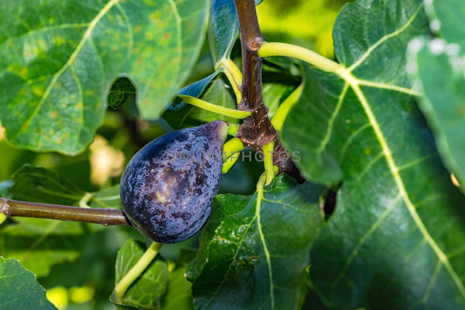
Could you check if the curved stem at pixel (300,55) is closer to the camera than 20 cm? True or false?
false
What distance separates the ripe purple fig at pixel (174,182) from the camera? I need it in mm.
285 mm
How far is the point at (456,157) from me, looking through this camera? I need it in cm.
21.1 cm
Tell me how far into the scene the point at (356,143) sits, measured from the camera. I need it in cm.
27.5 cm
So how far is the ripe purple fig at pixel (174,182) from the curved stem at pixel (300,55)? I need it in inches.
3.0 in
